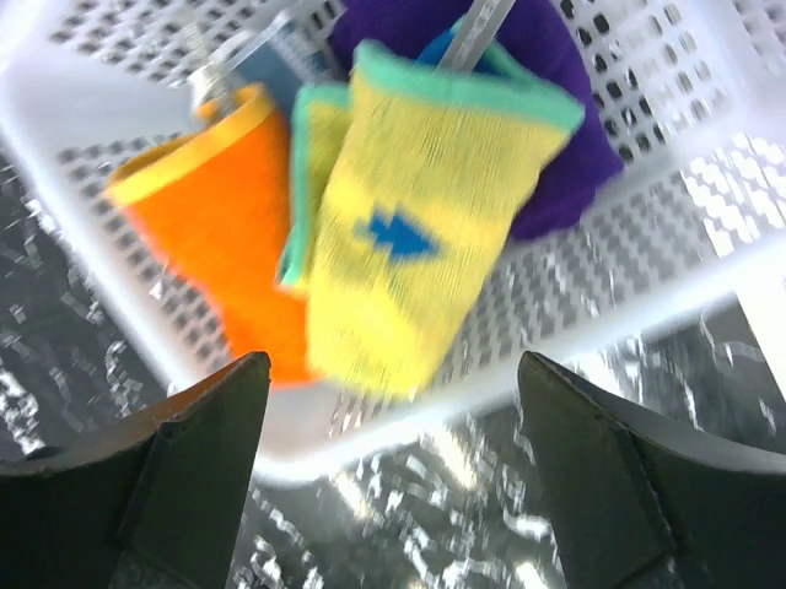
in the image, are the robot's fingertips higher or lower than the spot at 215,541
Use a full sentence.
The robot's fingertips are higher in the image.

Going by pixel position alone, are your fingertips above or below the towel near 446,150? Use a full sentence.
The fingertips appear below the towel near 446,150 in the 2D image.

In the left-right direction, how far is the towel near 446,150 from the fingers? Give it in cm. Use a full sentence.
The left/right gap between the gripper fingers and the towel near 446,150 measures 2.0 cm to the right.

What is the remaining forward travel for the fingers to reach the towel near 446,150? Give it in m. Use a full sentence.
The approach-axis offset between the TCP and the towel near 446,150 is 0.072 m.

